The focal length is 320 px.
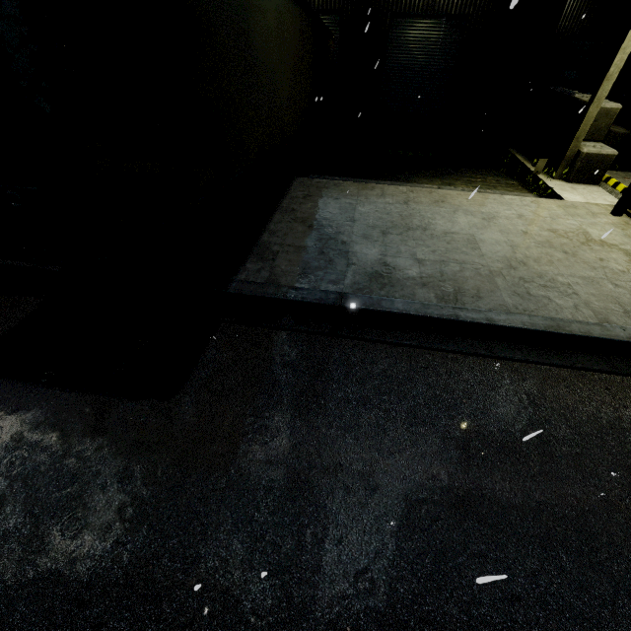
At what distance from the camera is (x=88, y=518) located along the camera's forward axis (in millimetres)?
2799

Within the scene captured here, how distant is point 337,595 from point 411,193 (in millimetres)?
8109

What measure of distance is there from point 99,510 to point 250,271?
3.59 m

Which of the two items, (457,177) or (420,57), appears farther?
(420,57)

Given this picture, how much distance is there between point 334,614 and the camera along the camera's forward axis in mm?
2385

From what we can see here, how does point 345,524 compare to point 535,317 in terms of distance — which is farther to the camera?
point 535,317

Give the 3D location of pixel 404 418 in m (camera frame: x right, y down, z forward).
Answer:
(1.03, 1.19, 3.63)

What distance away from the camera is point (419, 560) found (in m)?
2.65

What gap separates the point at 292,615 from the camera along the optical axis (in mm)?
2373

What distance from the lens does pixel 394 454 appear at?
10.9 feet

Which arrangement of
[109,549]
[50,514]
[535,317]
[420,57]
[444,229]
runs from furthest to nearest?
[420,57]
[444,229]
[535,317]
[50,514]
[109,549]

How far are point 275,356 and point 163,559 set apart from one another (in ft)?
7.62

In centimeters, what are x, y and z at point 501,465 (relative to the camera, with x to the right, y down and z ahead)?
(192, 155, 326)

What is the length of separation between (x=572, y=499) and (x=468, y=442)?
98 cm

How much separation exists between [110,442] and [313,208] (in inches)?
230

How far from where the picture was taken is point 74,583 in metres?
2.47

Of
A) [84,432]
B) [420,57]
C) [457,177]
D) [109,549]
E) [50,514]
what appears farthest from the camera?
[420,57]

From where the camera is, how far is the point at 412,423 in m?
3.59

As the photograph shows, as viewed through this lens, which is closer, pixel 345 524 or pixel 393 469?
pixel 345 524

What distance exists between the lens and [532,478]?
3.18 metres

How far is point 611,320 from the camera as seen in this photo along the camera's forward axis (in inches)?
182

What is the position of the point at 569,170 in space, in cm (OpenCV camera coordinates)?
(786, -450, 977)

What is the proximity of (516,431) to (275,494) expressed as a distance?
2.73 metres
